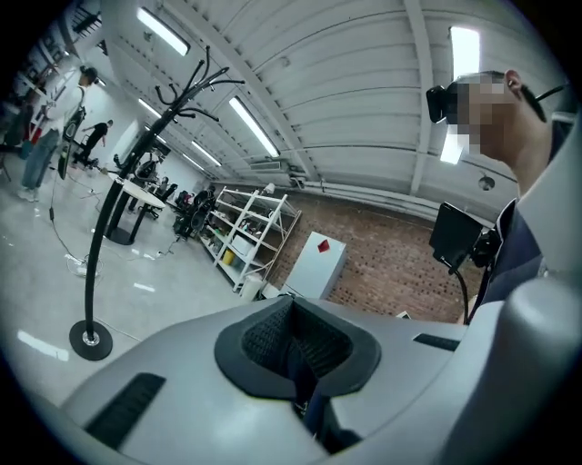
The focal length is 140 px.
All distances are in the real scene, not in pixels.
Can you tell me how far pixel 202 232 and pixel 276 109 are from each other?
13.177 feet

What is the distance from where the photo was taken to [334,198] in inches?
108.78

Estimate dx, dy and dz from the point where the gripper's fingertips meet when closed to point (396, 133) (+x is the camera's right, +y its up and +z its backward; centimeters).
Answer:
(129.0, 125.1, -111.8)

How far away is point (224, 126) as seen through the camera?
8.703 ft

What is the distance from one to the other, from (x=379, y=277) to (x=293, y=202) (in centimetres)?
240.8

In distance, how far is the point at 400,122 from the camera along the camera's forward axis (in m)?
1.078

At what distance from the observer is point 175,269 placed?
1.701 m

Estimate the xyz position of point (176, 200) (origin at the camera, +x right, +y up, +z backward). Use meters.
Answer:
(-4.834, 1.266, -4.762)

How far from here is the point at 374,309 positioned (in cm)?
166.6

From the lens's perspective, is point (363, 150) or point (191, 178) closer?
point (363, 150)

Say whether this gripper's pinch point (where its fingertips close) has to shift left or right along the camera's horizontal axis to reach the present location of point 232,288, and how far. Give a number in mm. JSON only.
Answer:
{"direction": "left", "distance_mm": 1096}

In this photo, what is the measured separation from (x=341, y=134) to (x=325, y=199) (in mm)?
1366

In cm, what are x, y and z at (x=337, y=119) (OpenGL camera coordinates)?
(63.1, 150.8, -151.5)

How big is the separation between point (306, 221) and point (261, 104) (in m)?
2.234

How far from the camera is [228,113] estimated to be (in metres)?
2.189

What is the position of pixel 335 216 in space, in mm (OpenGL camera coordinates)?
(847, 262, -2580)

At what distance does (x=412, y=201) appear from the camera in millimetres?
1648

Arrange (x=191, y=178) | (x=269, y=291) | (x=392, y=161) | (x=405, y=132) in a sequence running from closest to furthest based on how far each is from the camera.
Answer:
(x=405, y=132) < (x=392, y=161) < (x=269, y=291) < (x=191, y=178)

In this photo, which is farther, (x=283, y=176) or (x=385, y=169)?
(x=283, y=176)

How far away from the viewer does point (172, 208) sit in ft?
15.428

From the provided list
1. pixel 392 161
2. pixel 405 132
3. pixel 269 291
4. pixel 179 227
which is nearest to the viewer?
pixel 405 132

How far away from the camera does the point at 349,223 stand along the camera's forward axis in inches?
93.67

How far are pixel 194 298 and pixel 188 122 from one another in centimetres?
459.8

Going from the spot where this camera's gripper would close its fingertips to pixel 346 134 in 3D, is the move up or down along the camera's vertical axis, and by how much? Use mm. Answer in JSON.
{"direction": "up", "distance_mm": 1445}

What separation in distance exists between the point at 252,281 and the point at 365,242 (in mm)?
2002

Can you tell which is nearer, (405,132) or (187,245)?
(405,132)

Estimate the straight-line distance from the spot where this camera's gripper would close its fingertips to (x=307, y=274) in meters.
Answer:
1.730
